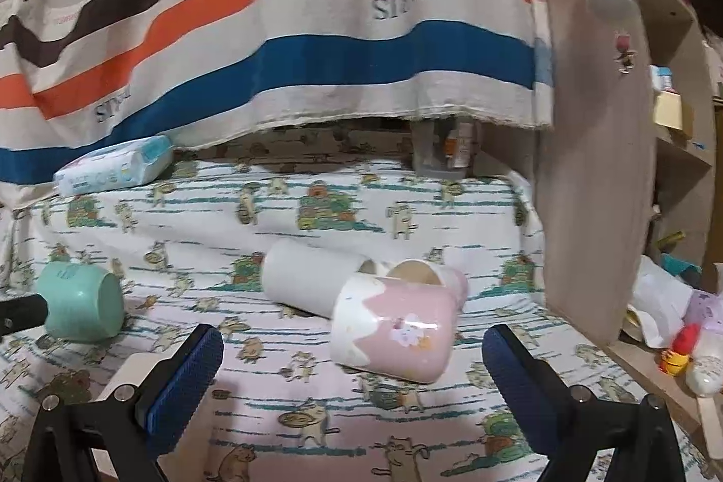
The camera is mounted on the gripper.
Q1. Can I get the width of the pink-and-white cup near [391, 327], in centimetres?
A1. Probably around 9.3 cm.

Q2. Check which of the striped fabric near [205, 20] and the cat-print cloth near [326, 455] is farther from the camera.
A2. The striped fabric lies farther out.

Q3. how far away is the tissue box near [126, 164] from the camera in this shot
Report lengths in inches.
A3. I'd estimate 13.6 in.

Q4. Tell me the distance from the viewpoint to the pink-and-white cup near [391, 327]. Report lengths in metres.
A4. Approximately 0.220 m.

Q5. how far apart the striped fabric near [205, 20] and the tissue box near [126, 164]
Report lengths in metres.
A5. About 0.235 m.

